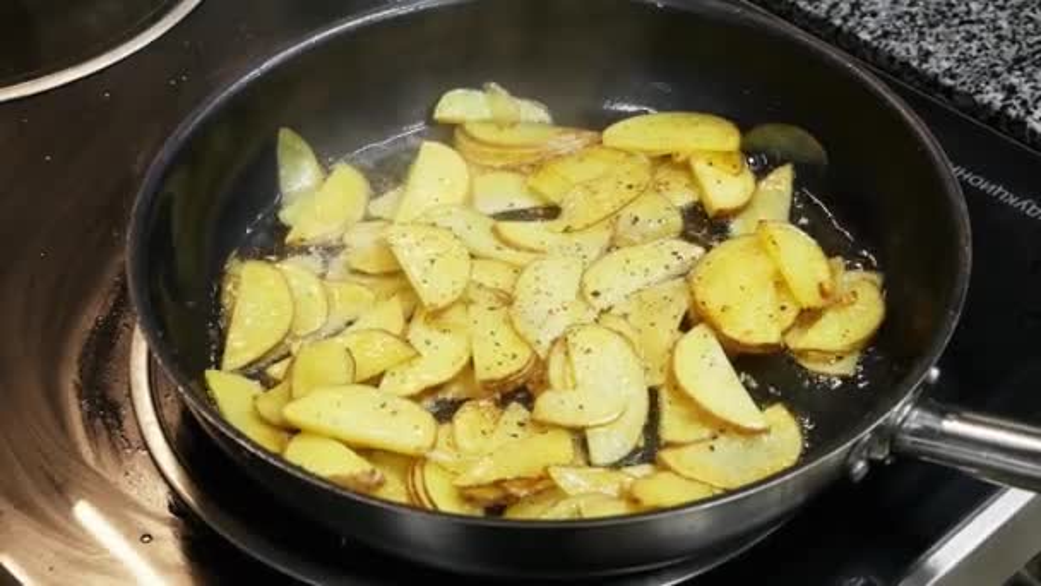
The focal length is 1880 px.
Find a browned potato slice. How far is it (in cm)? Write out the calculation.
Pixel: (365, 418)
Edge pixels: (286, 405), (435, 432)
Span in pixels = sqrt((435 - 286)**2 + (432 - 405)**2) = 151 px
Actual span ~ 5.1 cm
Distance from the camera = focal length * actual span / span in pixels = 1880 * 5.1 / 151 = 63.5 cm
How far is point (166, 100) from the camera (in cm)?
80.2
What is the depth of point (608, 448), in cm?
64.5
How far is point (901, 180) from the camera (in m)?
0.720
